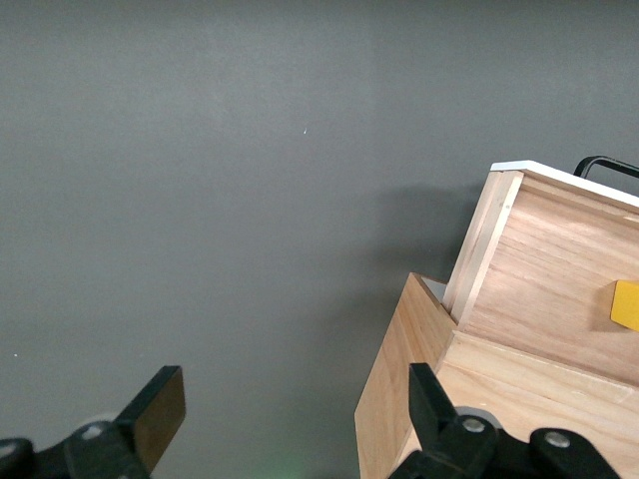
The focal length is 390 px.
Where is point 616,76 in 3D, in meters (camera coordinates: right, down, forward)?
(0.390, -0.222, 0.509)

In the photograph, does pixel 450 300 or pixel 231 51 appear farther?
pixel 231 51

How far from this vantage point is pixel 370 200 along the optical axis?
0.552 meters

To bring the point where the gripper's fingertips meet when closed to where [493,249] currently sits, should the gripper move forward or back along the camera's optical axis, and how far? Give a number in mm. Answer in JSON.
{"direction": "forward", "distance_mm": 225}

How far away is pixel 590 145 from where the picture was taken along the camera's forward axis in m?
0.530

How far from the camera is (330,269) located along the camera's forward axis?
1.893 feet

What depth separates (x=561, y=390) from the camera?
0.378 meters

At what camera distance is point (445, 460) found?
0.086 metres

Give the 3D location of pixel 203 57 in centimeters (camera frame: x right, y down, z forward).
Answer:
(-15.9, -24.8, 51.2)

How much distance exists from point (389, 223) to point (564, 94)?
0.289 metres

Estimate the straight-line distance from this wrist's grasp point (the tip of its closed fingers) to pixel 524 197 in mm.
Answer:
365

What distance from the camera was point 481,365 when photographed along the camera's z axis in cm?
37.3

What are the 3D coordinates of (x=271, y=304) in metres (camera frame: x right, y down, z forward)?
(-0.079, 0.093, 0.591)

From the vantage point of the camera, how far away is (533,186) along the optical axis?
0.398 meters

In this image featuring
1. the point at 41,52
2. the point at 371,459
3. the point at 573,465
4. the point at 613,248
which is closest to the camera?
the point at 573,465

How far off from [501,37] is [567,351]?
40.5 centimetres

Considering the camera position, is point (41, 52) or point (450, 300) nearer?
point (450, 300)

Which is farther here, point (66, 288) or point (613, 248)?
point (66, 288)

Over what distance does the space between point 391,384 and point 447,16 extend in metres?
0.483

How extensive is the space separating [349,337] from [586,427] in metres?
0.313

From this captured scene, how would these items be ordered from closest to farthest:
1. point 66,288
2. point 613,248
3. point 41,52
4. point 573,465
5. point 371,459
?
1. point 573,465
2. point 613,248
3. point 371,459
4. point 41,52
5. point 66,288

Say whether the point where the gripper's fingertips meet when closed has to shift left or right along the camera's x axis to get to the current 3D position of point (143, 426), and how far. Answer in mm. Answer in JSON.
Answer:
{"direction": "left", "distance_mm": 45}

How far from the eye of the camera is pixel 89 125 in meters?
0.534

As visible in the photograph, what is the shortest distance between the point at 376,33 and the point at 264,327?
1.467ft

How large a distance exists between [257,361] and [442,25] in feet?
1.807

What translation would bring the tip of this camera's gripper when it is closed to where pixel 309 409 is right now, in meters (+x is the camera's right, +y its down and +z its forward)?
(-0.012, 0.210, 0.469)

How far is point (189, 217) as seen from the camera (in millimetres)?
561
